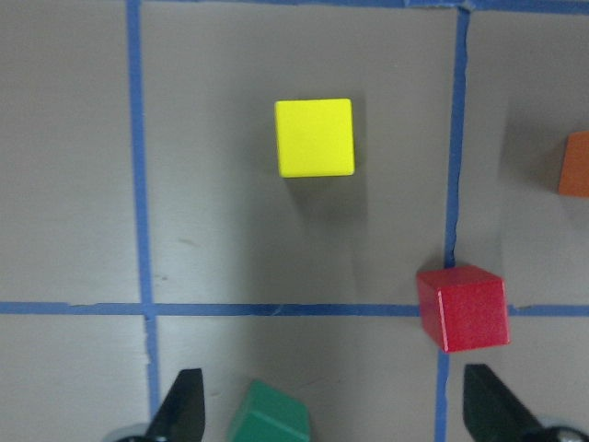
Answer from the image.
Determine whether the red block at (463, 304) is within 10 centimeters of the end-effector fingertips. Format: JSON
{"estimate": false}
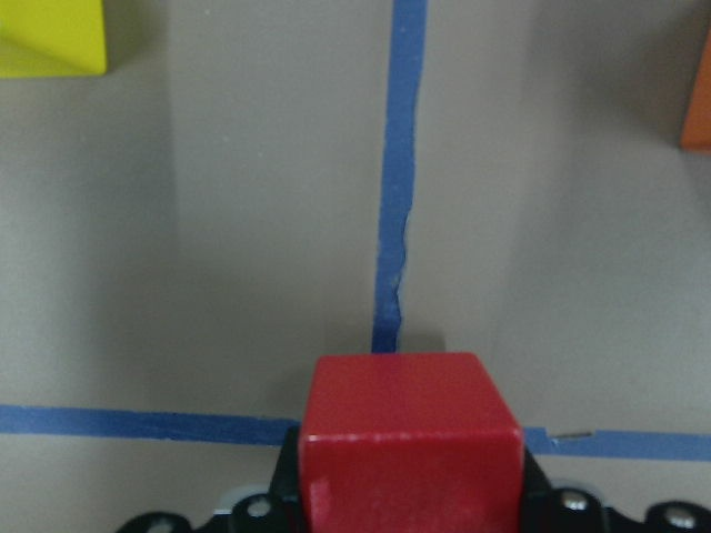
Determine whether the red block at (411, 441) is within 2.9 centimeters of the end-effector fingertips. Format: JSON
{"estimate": false}
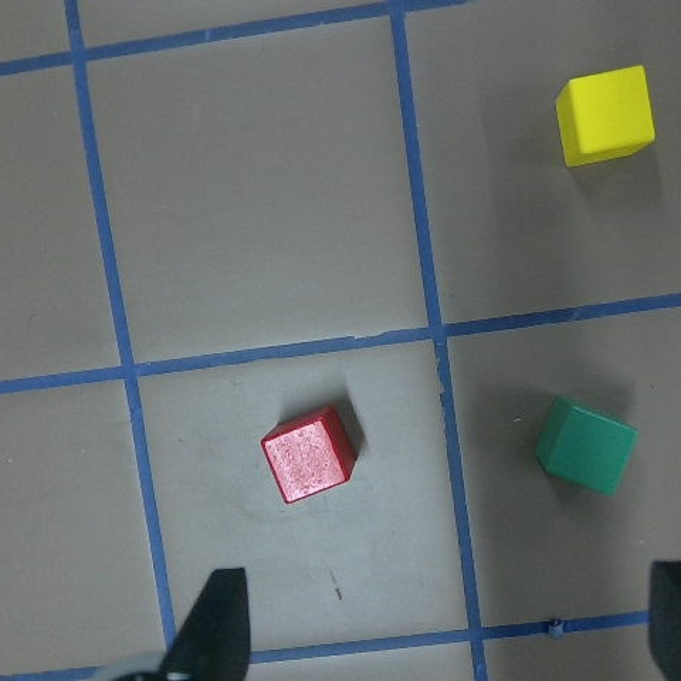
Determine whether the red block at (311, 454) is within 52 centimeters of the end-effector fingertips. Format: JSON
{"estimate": true}
